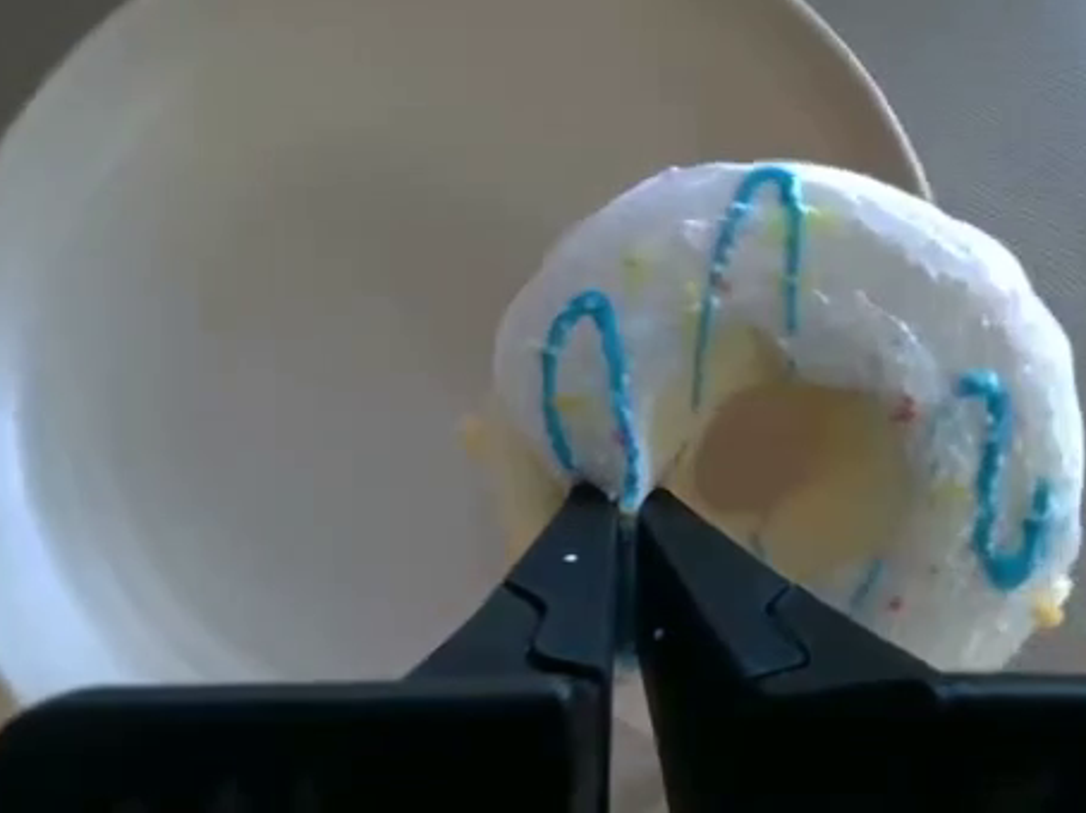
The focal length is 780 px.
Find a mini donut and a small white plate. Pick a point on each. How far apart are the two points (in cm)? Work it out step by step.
Mini donut: pixel (785, 345), depth ≈ 10.5 cm
Small white plate: pixel (307, 156), depth ≈ 18.7 cm
Difference across the image ≈ 10.4 cm
Depth difference = 18.7 − 10.5 = 8.2 cm
Straight-line distance = √(difference across the image² + depth difference²) = √(10.4² + 8.2²) = 13.2 cm
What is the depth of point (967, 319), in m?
0.100
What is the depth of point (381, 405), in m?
0.171
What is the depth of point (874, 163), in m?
0.148
